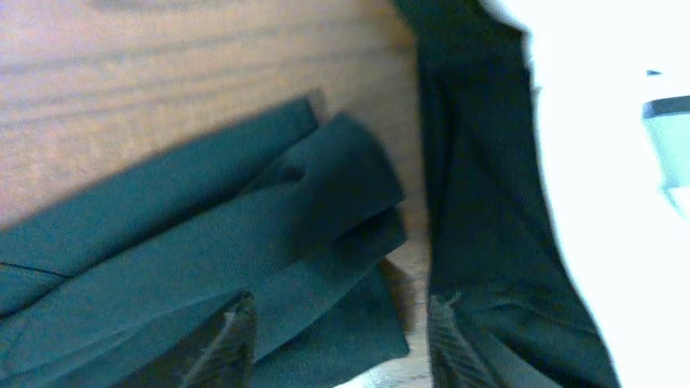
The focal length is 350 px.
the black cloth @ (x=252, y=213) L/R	Left.
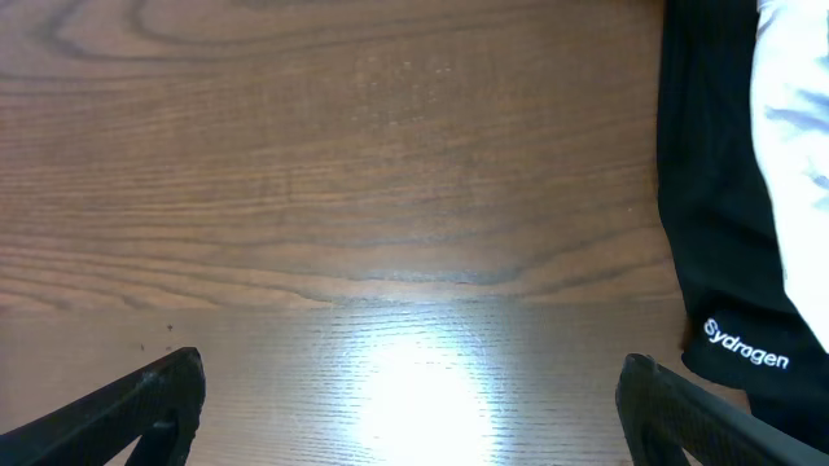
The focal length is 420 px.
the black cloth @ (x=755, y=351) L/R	Right.
